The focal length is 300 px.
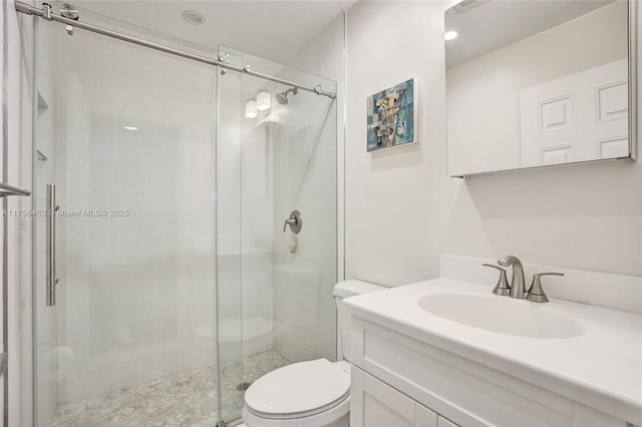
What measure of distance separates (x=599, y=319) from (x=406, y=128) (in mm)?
1023

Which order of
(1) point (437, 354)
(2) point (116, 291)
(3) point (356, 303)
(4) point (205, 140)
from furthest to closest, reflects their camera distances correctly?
(4) point (205, 140) > (2) point (116, 291) > (3) point (356, 303) > (1) point (437, 354)

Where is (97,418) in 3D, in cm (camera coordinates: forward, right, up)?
(159, -119, -110)

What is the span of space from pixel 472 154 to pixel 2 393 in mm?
1928

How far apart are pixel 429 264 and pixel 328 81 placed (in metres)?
1.33

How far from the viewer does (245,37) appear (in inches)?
83.7

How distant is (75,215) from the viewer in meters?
1.58

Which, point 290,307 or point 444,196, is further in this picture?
point 290,307

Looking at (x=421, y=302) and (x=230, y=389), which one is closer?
(x=421, y=302)

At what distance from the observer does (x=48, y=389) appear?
4.75 feet

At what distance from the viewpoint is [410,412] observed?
81 cm

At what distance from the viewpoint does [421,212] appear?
4.65 ft

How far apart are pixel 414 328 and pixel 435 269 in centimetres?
65

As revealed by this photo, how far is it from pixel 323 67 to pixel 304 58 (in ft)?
0.95

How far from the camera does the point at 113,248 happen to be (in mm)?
1767

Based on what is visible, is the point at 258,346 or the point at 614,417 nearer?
the point at 614,417

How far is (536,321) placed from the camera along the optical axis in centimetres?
93

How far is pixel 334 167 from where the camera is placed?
1962mm

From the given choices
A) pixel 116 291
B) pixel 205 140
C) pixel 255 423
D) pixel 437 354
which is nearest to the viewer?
pixel 437 354

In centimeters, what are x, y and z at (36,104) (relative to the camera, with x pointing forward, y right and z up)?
(130, -124, 47)

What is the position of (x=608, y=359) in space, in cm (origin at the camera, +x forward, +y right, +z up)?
(59, 57, -29)

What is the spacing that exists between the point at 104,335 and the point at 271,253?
1.06m

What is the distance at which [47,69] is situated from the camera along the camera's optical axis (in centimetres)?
143
